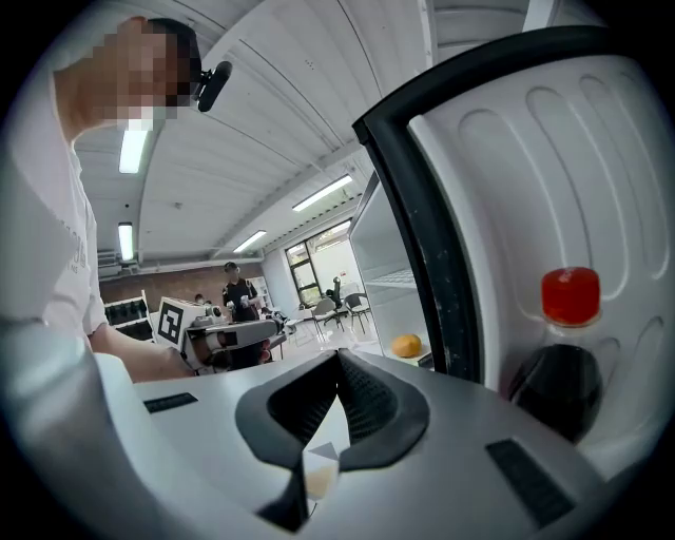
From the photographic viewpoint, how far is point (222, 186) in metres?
1.82

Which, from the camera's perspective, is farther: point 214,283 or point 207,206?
point 214,283

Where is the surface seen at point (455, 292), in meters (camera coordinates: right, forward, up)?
(0.075, 0.090, -0.014)

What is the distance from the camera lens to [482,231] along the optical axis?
7.1 centimetres

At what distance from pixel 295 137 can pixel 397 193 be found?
219.5 cm

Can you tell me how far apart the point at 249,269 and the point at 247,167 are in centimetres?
303.5

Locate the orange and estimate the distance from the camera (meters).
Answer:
[406, 345], 0.410 meters

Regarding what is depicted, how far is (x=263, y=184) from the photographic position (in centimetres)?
217.4

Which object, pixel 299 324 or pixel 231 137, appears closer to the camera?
pixel 231 137

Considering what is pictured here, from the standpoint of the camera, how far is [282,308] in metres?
4.06

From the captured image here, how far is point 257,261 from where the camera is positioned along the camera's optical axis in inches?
160.39

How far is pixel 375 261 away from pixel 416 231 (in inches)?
16.06

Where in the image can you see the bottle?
(564, 364)

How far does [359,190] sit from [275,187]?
1810 millimetres

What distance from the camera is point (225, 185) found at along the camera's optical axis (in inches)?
72.25

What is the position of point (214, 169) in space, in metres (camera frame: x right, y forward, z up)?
(-1.545, 1.488, 1.265)

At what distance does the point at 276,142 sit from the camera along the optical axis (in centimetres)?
153.7

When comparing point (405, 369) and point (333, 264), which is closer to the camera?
point (405, 369)

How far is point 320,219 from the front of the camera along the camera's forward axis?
3.74 meters
